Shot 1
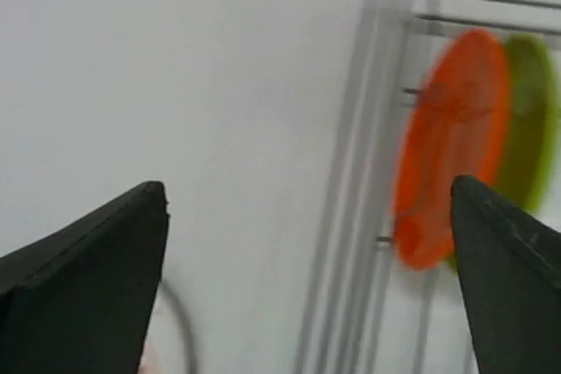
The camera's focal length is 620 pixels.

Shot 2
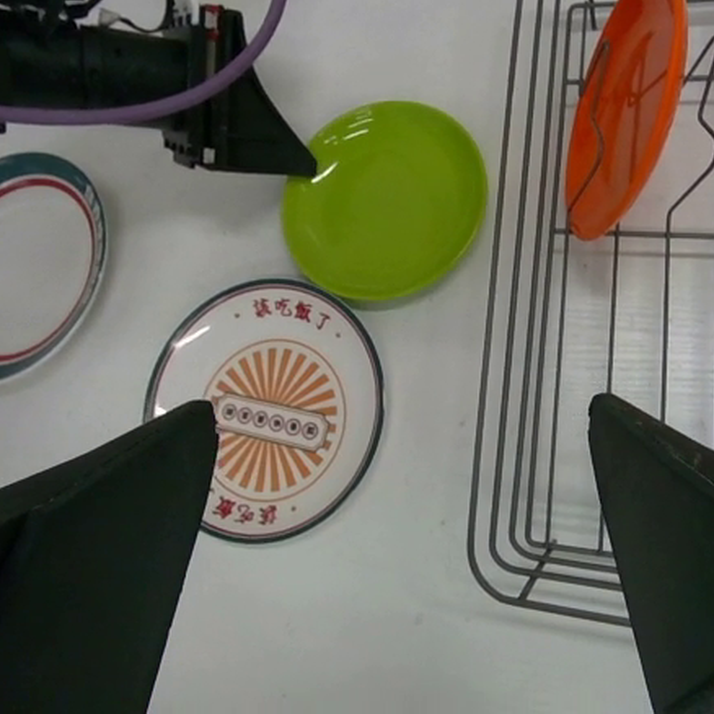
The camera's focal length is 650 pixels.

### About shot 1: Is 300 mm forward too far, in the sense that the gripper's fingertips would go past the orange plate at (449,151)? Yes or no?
yes

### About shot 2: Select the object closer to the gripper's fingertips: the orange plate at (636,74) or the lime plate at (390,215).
the orange plate

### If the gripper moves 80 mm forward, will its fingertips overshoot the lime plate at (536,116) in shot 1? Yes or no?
no

